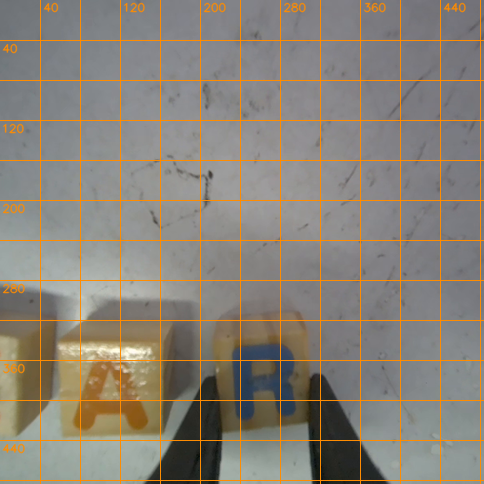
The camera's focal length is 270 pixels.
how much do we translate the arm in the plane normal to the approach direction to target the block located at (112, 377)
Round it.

left by 2 inches and up by 1 inch

